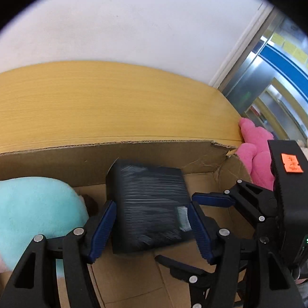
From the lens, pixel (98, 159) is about 16 cm away.
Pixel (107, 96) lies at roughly 32 cm from the camera.
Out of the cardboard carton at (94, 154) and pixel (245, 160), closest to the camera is the cardboard carton at (94, 154).
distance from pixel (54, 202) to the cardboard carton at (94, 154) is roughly 7 cm
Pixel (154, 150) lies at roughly 18 cm from the camera.
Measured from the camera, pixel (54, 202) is 8 cm away.
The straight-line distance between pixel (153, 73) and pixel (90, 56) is 25 cm.
